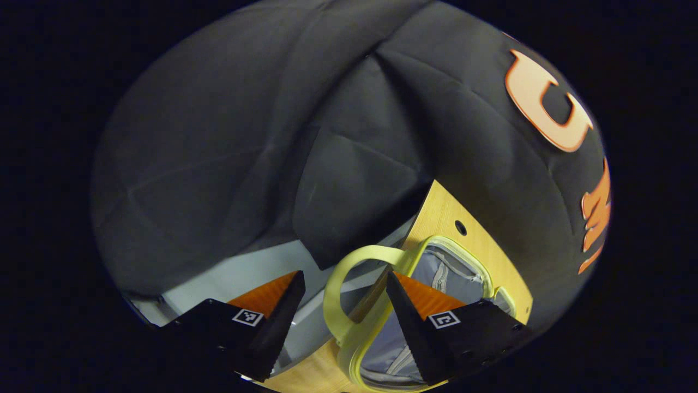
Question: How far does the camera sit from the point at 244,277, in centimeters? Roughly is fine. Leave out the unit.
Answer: 64

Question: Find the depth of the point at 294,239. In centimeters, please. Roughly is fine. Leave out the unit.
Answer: 90

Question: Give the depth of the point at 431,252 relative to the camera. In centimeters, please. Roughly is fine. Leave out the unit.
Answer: 25

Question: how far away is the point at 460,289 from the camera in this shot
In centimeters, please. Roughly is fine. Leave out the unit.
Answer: 23

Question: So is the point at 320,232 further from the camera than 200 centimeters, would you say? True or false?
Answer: False.

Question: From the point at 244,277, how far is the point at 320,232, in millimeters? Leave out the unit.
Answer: 461

